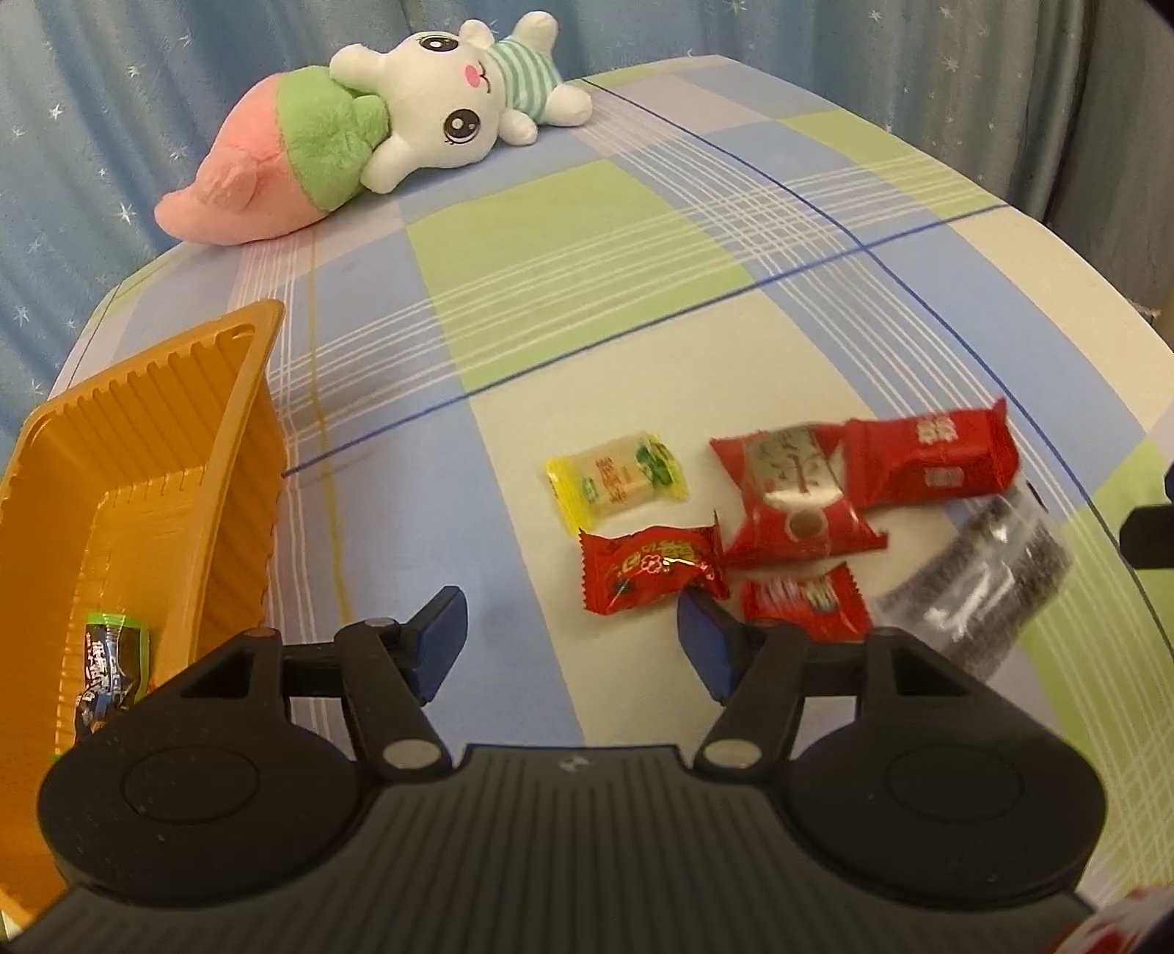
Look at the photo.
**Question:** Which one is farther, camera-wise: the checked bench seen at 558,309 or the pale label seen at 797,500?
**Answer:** the checked bench

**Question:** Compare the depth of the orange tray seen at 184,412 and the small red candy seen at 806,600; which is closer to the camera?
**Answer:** the small red candy

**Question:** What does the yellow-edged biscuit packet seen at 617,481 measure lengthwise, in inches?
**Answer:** ~1.8 in

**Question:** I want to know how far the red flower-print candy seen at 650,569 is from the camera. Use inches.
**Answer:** ~6.3 in

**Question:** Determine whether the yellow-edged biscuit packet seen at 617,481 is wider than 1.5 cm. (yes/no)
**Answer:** yes

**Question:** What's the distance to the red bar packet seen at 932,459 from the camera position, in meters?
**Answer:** ~0.150 m

